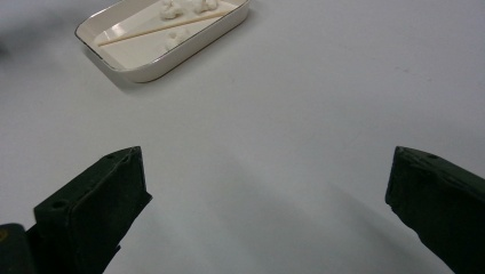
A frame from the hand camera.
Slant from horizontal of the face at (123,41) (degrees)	2 degrees
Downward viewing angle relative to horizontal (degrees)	51 degrees
